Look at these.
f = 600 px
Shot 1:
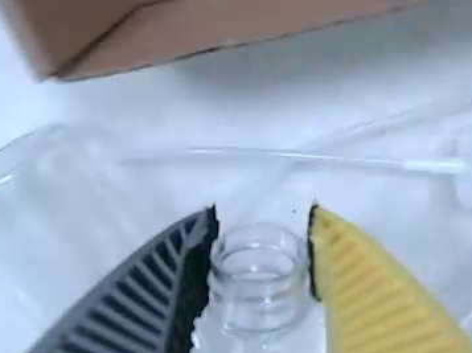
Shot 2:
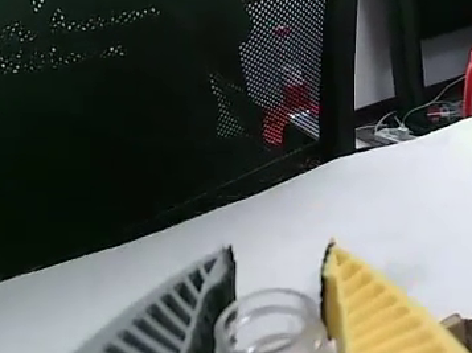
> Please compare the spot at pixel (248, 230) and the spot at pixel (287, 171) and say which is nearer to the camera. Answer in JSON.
{"result": "spot at pixel (248, 230)"}
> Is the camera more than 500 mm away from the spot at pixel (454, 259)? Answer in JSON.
{"result": false}
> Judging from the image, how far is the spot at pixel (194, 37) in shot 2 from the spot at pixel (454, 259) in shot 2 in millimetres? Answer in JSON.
{"result_mm": 244}
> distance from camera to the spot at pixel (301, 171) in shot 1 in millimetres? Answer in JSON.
{"result_mm": 175}
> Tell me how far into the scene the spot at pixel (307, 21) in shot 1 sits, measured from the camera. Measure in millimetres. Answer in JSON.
{"result_mm": 114}
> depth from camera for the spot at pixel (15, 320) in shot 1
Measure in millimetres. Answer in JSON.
{"result_mm": 217}
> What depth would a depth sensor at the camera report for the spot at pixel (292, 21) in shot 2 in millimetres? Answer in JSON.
{"result_mm": 460}
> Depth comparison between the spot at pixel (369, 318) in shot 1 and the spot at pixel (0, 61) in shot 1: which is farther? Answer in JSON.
{"result": "spot at pixel (0, 61) in shot 1"}
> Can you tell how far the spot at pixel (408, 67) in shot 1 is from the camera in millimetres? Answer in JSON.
{"result_mm": 158}
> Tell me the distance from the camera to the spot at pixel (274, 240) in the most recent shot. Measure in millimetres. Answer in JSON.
{"result_mm": 334}
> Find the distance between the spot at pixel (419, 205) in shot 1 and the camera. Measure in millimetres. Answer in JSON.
{"result_mm": 175}
